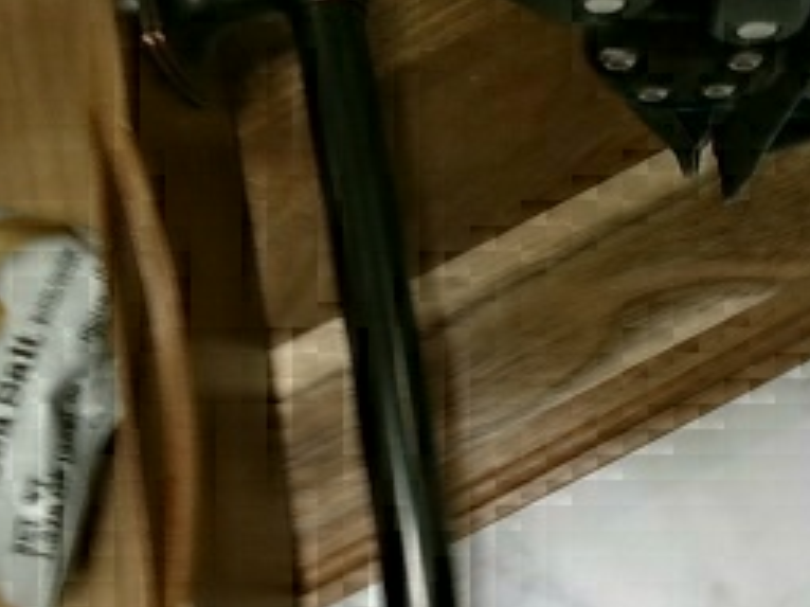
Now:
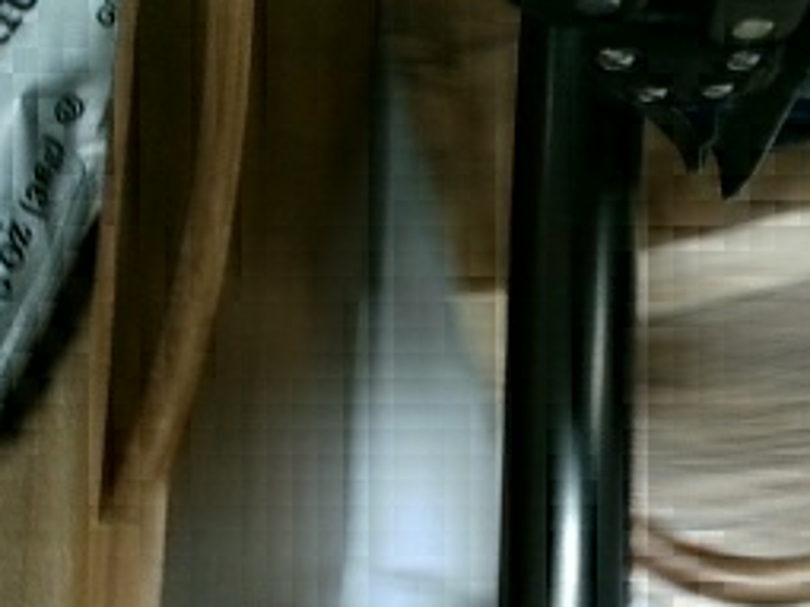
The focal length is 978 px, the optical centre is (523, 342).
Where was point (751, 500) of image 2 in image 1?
hidden
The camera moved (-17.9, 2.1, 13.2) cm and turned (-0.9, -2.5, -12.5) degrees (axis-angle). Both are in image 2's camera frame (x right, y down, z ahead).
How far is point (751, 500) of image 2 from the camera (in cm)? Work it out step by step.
Same point in image 1: hidden, so can't triangulate
Depth ≈ 22.4 cm
